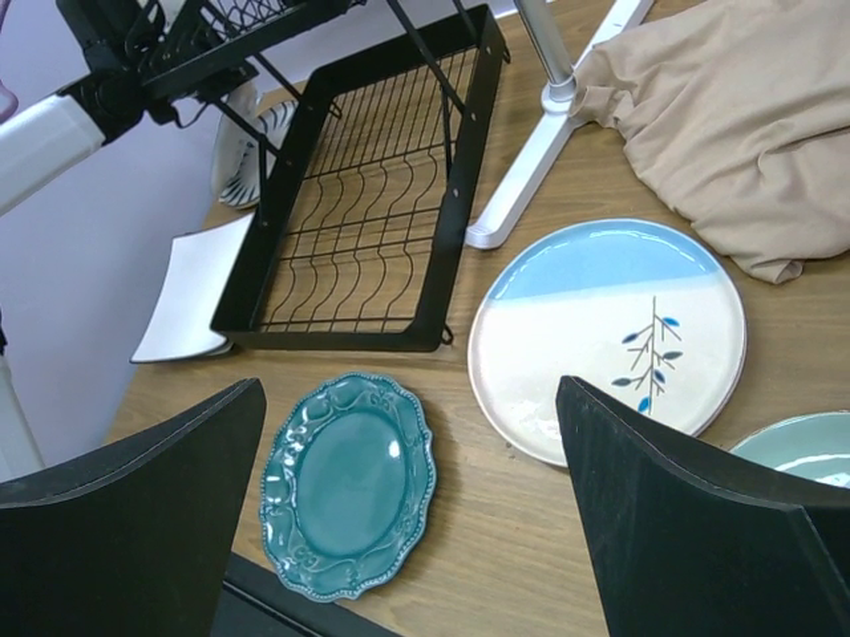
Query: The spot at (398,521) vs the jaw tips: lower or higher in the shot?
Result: lower
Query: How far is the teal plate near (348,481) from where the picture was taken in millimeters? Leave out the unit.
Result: 490
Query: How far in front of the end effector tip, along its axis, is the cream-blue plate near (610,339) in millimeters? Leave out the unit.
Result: 167
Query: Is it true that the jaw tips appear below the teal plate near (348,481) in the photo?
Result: no
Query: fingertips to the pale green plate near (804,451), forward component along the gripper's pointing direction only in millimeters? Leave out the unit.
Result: 59
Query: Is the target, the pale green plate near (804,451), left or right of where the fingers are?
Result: right
